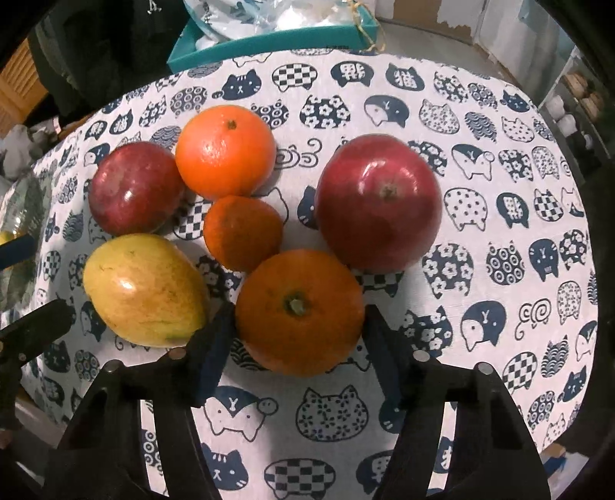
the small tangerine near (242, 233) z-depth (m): 0.119
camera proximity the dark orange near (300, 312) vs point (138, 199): dark orange near (300, 312)
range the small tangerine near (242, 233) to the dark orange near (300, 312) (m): 0.052
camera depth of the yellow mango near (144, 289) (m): 0.091
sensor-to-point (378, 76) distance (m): 0.163
